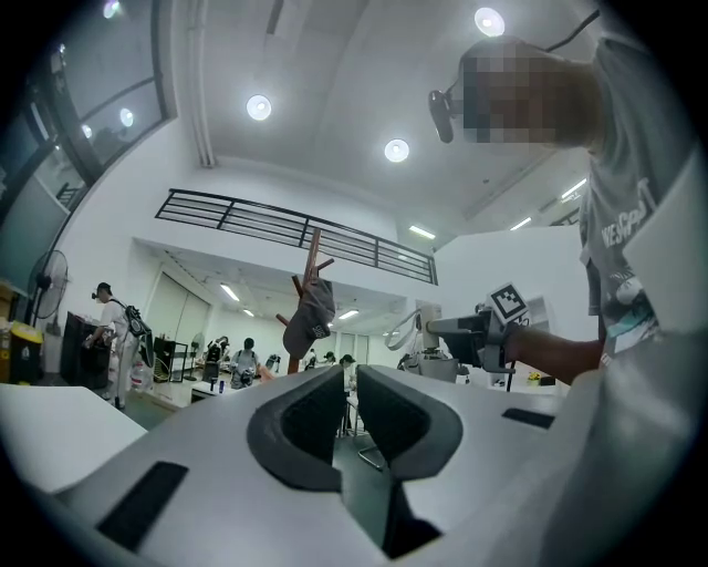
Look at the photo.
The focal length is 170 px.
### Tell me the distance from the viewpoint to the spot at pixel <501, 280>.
211.5 cm

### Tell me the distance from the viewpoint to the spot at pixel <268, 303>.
488.8 cm

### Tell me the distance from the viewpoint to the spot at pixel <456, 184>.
352.5 cm

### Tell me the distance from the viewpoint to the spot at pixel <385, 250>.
343.1 cm

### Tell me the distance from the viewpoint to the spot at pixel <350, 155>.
310.7 cm

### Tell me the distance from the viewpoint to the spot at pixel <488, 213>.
411.4 cm

